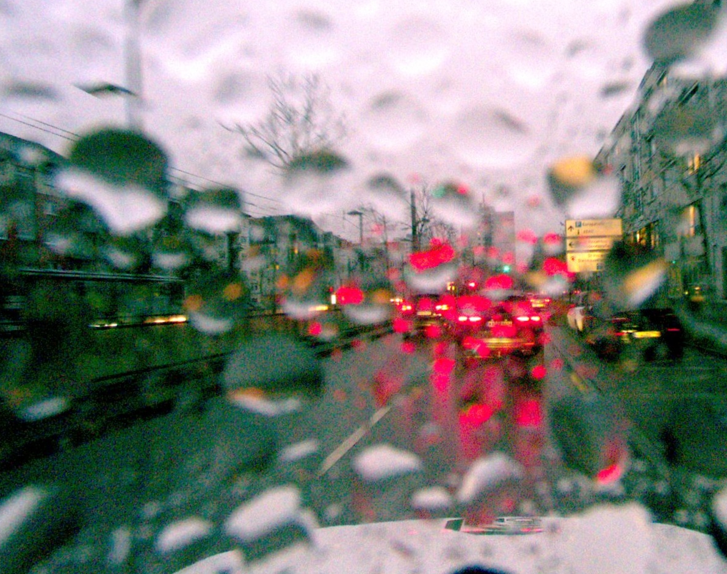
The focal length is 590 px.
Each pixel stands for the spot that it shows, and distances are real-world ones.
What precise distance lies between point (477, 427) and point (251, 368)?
4472 millimetres

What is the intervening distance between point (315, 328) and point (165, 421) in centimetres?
975

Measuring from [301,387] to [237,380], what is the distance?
1319 mm

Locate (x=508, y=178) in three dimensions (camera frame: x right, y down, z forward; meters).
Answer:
(7.00, -5.12, 27.47)

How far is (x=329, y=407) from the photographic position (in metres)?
8.45

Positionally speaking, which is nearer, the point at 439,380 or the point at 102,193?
the point at 439,380

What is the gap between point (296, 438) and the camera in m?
6.89

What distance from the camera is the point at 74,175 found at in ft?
207

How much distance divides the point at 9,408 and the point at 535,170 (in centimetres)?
2393

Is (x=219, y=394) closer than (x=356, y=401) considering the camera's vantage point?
No

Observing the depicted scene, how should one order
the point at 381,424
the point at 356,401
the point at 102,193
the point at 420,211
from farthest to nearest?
the point at 102,193
the point at 420,211
the point at 356,401
the point at 381,424

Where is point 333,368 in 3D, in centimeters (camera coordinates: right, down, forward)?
(-53, 171, 1297)

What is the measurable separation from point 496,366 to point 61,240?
58.2 meters

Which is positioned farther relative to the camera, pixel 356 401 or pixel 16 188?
pixel 16 188

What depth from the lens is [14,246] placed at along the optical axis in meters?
55.6

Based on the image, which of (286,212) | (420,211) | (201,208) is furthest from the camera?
(420,211)

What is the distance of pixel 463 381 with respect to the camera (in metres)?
11.1

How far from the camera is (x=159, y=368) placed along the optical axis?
10.2 meters

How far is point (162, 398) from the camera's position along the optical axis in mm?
9144

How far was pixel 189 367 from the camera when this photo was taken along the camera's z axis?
11.0 meters

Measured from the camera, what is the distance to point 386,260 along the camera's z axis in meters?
31.1

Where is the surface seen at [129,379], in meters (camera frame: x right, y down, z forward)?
(-3.32, 1.35, 9.65)

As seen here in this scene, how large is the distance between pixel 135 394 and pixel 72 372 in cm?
101
